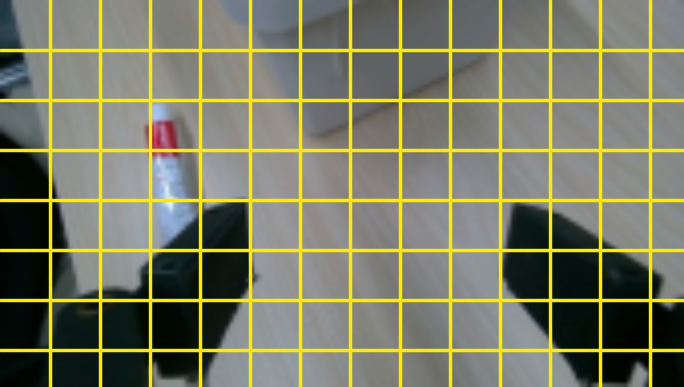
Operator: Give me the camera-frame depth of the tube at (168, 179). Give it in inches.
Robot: 9.1 inches
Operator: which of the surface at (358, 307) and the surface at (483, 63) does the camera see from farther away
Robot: the surface at (483, 63)
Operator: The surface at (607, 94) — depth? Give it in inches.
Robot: 9.9 inches
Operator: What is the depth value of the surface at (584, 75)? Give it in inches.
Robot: 10.1 inches
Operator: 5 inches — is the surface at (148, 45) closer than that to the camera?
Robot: no
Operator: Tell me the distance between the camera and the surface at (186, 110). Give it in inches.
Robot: 10.6 inches
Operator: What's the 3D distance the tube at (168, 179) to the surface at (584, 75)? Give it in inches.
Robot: 12.0 inches
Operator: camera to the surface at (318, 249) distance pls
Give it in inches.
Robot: 9.0 inches
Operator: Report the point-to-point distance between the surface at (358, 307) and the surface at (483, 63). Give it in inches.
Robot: 7.9 inches
